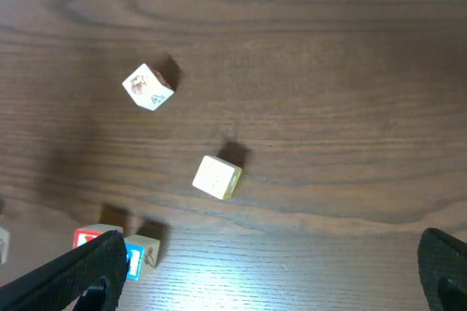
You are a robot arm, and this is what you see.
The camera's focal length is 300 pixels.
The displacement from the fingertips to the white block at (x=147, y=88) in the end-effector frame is 11.5 centimetres left, 0.1 centimetres up and 20.6 centimetres forward.
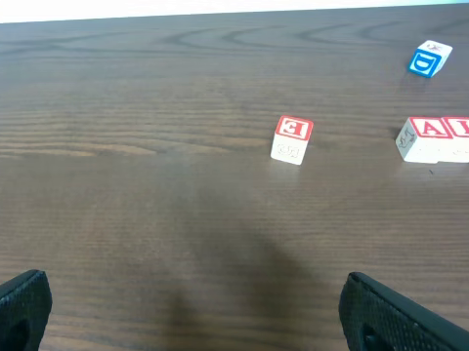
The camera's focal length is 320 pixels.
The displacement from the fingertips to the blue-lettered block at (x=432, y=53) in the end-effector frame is 28.3 centimetres right, 4.0 centimetres up and 32.9 centimetres forward.
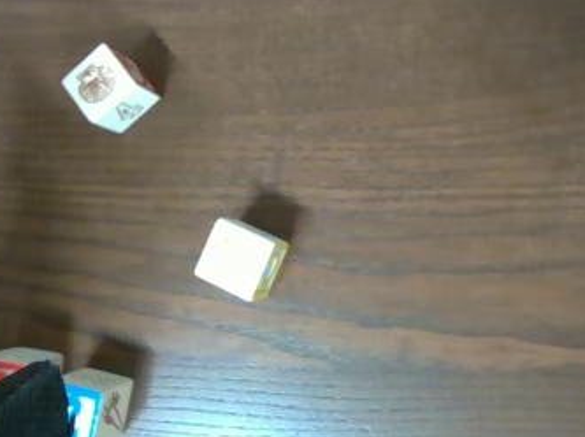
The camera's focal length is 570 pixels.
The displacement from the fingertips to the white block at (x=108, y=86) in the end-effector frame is 11.5 centimetres left, 0.3 centimetres up and 20.8 centimetres forward.
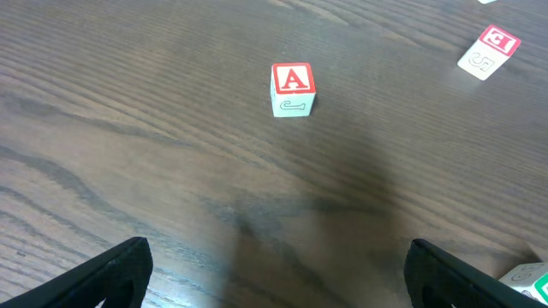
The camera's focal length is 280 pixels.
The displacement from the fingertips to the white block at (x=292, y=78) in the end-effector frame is 1.2 centimetres right, 3.2 centimetres up and 14.0 centimetres forward.
